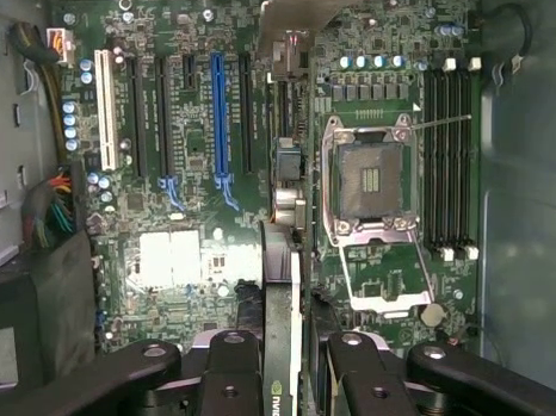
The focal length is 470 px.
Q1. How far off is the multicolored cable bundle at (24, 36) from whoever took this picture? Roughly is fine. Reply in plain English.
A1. The z-distance from the camera to the multicolored cable bundle at (24, 36) is 28 centimeters.

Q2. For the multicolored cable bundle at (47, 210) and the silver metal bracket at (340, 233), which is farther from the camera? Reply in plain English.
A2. Of the multicolored cable bundle at (47, 210) and the silver metal bracket at (340, 233), the one with the larger depth is the silver metal bracket.

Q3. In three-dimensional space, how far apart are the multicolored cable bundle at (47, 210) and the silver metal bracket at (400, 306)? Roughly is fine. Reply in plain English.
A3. The direct distance between the multicolored cable bundle at (47, 210) and the silver metal bracket at (400, 306) works out to 25 centimeters.

